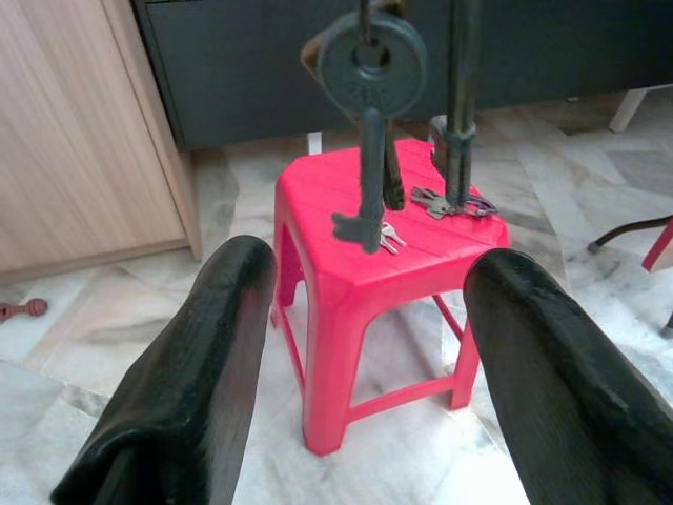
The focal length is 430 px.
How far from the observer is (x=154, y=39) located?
2.818ft

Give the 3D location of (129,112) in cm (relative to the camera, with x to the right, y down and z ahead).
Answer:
(-39.0, -25.5, 78.8)

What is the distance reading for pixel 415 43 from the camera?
0.083 m

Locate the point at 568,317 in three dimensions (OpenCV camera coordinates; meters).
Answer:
(0.039, 0.011, 0.071)

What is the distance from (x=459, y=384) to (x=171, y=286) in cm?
70.9

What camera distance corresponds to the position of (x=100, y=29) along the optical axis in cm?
68.0

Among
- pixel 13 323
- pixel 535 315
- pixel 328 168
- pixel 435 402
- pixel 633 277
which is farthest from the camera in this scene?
pixel 633 277

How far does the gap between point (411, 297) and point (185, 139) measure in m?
0.753

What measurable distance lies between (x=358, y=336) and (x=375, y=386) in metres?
0.357

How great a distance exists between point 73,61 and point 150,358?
2.723 feet

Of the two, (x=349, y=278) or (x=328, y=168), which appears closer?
(x=349, y=278)

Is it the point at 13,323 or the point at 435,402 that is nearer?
the point at 435,402

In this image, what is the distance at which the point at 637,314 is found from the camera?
40.48 inches

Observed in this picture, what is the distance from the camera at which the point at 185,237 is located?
104.1cm

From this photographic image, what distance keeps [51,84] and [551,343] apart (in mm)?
885

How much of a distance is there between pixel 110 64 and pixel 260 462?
0.751m

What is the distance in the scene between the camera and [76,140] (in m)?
0.797

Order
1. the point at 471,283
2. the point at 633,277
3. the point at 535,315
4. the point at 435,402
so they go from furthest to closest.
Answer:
1. the point at 633,277
2. the point at 435,402
3. the point at 471,283
4. the point at 535,315

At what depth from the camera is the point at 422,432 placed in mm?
817

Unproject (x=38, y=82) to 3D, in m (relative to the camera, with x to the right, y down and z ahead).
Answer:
(-0.505, -0.279, 0.709)

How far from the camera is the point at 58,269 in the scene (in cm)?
102.3

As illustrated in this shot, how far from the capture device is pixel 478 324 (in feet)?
0.327

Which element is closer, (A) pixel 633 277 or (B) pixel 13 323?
(B) pixel 13 323
